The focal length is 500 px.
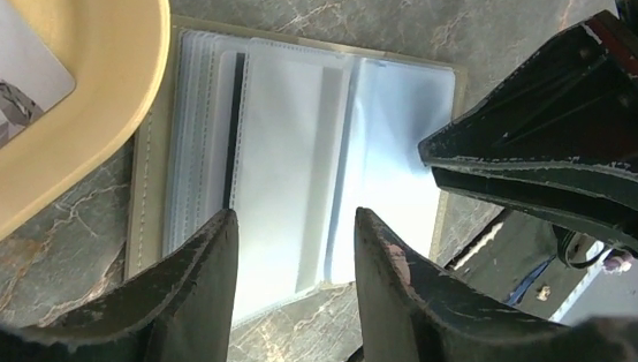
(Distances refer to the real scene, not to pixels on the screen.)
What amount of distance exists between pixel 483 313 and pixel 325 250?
13.4cm

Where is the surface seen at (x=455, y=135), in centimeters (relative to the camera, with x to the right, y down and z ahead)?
(5.6, -1.9, 20.6)

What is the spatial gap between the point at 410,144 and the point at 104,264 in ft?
0.446

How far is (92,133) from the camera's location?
0.116 meters

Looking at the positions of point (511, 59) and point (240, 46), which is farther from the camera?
point (511, 59)

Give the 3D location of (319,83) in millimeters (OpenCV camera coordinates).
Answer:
(0, -35, 177)

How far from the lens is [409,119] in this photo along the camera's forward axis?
22.1 cm

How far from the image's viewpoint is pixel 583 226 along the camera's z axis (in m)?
0.185

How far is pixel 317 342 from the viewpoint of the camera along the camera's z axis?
9.09 inches

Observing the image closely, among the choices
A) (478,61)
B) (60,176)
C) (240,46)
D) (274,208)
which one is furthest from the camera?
(478,61)

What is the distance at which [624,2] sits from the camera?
0.537 ft

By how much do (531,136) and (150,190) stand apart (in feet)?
0.442

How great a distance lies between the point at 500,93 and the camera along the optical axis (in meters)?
0.199

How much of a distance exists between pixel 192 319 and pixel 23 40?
0.091 m

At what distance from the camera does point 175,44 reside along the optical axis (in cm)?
15.3

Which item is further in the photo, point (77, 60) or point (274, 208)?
point (274, 208)

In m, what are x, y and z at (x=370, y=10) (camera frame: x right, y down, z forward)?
(0.021, -0.070, 0.203)

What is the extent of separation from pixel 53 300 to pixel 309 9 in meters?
0.132

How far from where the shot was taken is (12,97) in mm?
126

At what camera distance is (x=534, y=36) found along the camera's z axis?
11.03 inches

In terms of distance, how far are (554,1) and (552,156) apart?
6.38 inches

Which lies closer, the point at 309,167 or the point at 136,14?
the point at 136,14

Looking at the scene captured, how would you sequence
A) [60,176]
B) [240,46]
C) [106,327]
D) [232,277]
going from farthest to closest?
[240,46] → [232,277] → [60,176] → [106,327]
